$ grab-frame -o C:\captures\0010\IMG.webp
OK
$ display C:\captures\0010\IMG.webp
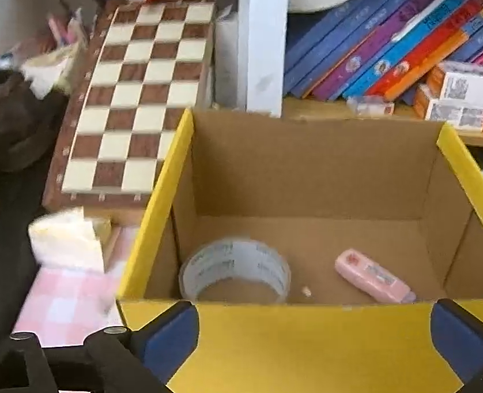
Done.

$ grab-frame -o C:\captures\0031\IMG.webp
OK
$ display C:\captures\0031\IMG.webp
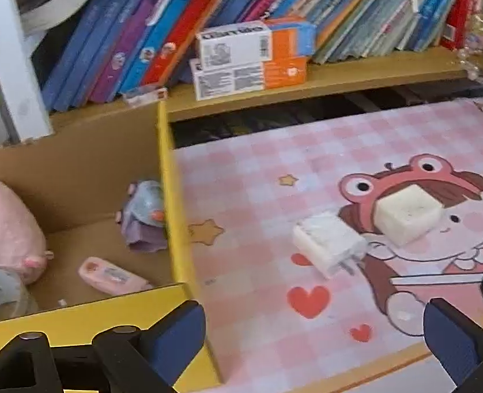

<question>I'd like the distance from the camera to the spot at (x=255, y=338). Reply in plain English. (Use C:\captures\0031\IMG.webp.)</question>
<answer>I'd say 12.5 inches.</answer>
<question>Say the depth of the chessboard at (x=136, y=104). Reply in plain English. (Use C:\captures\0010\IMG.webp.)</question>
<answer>Roughly 17.1 inches.</answer>
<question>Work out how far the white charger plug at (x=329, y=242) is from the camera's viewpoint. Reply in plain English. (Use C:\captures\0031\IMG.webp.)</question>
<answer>About 13.8 inches from the camera.</answer>
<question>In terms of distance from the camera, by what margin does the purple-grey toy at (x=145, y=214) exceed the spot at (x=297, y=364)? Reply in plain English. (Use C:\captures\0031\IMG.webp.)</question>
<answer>I'd say 3.0 inches.</answer>
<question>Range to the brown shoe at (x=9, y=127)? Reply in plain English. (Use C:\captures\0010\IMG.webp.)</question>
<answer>Maybe 15.3 inches.</answer>
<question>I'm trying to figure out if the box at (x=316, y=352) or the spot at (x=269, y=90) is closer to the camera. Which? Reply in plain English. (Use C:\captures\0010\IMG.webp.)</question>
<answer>Should be the box at (x=316, y=352).</answer>
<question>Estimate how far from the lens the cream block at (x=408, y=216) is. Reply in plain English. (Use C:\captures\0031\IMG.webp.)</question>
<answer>Around 14.2 inches.</answer>
